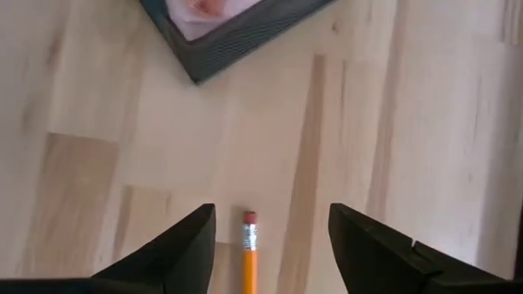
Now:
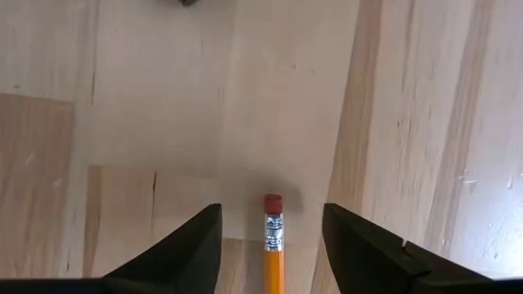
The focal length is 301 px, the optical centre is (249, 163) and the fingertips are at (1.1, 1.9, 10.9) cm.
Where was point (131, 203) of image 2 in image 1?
[150, 214]
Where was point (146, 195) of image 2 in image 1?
[161, 209]
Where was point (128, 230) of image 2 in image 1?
[146, 234]
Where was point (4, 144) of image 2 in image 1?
[68, 170]
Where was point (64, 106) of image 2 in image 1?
[111, 145]
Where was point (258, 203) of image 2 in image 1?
[238, 217]
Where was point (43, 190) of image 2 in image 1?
[90, 203]
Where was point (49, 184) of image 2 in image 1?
[95, 199]
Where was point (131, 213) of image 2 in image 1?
[150, 222]
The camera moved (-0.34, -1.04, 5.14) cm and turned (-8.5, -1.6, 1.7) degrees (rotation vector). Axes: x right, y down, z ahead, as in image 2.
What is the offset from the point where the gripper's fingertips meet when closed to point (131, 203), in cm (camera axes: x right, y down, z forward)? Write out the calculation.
In image 1: (150, 214)
Lens distortion: small
Corrected for the turn = (150, 214) rotated by (8.5, 1.6, -1.7) degrees = (161, 171)
Disparity in y = 171 − 203 = -32 px
Pixels from centre = 171 − 163 = 8 px
Depth = (focal length × move down − pixels from centre × move ahead) / disparity = (301 × (-1.04) − 8 × 5.14) / (-32) = (-313.04 − 41.12) / (-32) = -354.16 / (-32) = 11.1 cm
Right of the camera = (x − centre x) × depth / focal length = (131 − 249) × 11.1 / 301 = -4.4 cm
Down from the camera = (y − centre y) × depth / focal length = (203 − 163) × 11.1 / 301 = 1.5 cm
Offset = (right, down, depth) − fingertips = (-4.4, 1.5, 11.1) − (1.1, 1.9, 10.9) = (-5.5, -0.4, 0.2) cm
Between the fingers? no
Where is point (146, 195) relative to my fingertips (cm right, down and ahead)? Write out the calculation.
In image 1: (161, 209)
Lens distortion: small
Corrected for the turn = (161, 209) rotated by (8.5, 1.6, -1.7) degrees = (172, 166)
Disparity in y = 166 − 195 = -29 px
Pixels from centre = 166 − 163 = 3 px
Depth = (focal length × move down − pixels from centre × move ahead) / disparity = (301 × (-1.04) − 3 × 5.14) / (-29) = (-313.04 − 15.42) / (-29) = -328.46 / (-29) = 11.3 cm
Right of the camera = (x − centre x) × depth / focal length = (146 − 249) × 11.3 / 301 = -3.9 cm
Down from the camera = (y − centre y) × depth / focal length = (195 − 163) × 11.3 / 301 = 1.2 cm
Offset = (right, down, depth) − fingertips = (-3.9, 1.2, 11.3) − (1.1, 1.9, 10.9) = (-5.0, -0.7, 0.4) cm
Between the fingers? maybe
